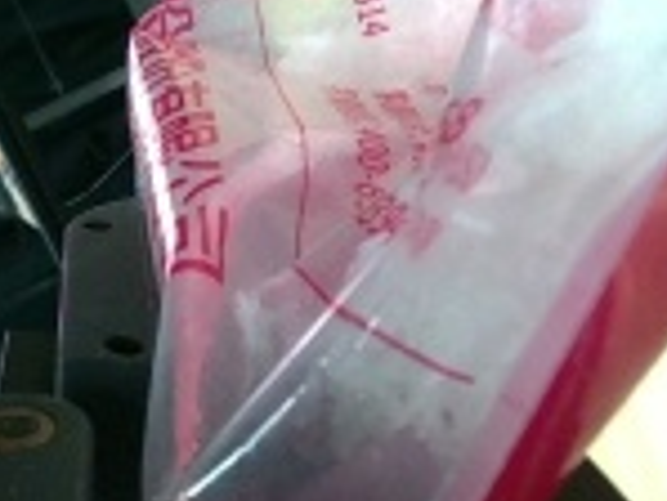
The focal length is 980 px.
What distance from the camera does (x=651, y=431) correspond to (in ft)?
1.35

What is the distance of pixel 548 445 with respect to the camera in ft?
0.20

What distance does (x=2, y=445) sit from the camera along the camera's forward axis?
71mm

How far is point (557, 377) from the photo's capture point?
0.06 meters

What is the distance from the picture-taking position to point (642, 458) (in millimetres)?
430
